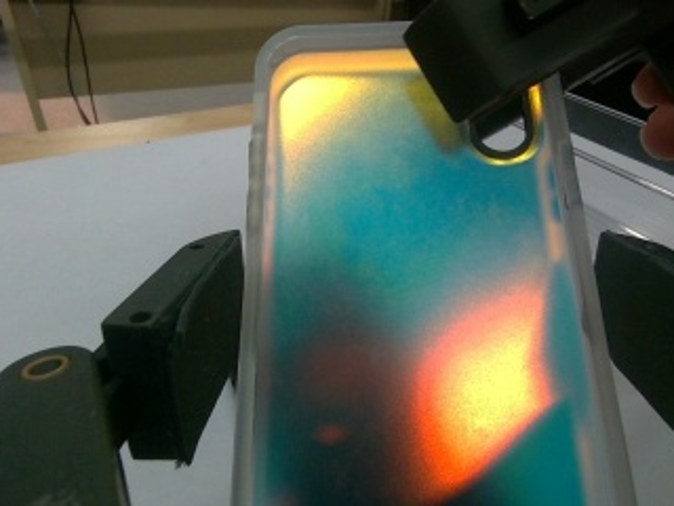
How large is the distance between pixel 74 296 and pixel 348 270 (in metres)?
0.195

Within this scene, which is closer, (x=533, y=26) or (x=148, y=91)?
(x=533, y=26)

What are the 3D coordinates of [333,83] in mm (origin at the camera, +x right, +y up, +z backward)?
(-1, 37, -100)

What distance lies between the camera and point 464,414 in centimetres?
8.1

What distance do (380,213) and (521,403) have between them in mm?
44

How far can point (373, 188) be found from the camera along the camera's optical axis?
0.308 ft

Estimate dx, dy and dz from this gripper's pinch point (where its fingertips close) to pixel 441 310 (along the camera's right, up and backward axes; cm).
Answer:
(0.2, -0.3, 2.7)

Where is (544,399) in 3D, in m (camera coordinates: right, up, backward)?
(0.037, -0.026, -0.079)

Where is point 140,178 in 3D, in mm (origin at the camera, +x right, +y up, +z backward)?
(-137, 52, -330)

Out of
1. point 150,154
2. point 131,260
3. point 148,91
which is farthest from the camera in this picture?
point 148,91

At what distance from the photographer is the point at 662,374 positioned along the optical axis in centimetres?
7.4

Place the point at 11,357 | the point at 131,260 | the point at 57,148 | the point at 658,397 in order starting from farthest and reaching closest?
the point at 57,148, the point at 131,260, the point at 11,357, the point at 658,397

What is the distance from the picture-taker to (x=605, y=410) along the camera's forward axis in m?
0.077

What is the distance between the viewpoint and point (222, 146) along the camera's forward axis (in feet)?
1.242

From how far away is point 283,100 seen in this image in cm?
10.1

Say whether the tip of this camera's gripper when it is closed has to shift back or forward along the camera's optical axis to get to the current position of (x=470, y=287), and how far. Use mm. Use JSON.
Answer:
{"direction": "back", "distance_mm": 26}

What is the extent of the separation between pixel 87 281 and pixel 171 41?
1.405 m

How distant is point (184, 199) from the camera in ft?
1.021

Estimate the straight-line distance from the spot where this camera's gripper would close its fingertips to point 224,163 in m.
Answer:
0.276

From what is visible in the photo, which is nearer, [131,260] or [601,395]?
[601,395]

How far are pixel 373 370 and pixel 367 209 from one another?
0.032m

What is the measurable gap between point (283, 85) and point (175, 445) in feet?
0.242

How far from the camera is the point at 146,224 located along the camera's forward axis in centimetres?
28.6

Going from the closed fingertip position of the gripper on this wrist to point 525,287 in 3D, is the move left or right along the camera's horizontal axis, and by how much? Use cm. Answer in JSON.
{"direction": "right", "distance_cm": 1.8}

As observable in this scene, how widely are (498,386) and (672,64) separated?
9.9 cm

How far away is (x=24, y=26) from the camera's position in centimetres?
124.0
